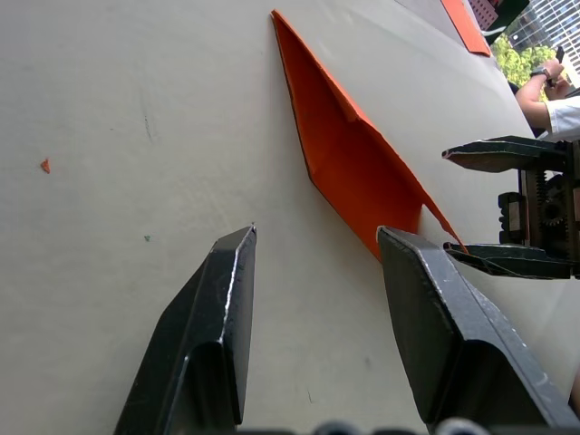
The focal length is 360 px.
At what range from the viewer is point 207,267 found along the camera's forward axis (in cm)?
7.3

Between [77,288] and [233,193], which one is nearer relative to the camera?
[77,288]

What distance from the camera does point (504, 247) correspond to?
0.618 ft

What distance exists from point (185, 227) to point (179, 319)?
55mm

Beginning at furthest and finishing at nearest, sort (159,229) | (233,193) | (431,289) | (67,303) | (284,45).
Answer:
(284,45) → (233,193) → (159,229) → (67,303) → (431,289)

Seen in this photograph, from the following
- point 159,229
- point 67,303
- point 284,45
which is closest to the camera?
point 67,303

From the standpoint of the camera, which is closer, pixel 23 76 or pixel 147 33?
pixel 23 76

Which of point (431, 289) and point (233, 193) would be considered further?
point (233, 193)

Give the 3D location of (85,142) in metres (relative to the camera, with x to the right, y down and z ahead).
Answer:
(-0.059, -0.021, 0.104)

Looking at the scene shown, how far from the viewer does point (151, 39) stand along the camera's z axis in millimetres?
134

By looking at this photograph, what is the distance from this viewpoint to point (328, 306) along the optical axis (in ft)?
0.455

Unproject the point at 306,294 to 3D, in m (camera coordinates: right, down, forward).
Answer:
(0.006, 0.030, 0.134)

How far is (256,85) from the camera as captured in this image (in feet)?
0.537

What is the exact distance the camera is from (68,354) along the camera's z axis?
0.273ft

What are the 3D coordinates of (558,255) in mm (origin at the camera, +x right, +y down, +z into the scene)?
(150, 22, 197)

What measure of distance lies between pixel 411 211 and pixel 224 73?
129 millimetres

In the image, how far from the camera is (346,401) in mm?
126

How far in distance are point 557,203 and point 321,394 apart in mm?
175

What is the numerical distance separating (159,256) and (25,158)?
43 millimetres

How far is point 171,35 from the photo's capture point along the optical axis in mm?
141

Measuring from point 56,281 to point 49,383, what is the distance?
2.3 cm

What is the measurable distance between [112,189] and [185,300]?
54 millimetres

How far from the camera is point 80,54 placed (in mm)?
112
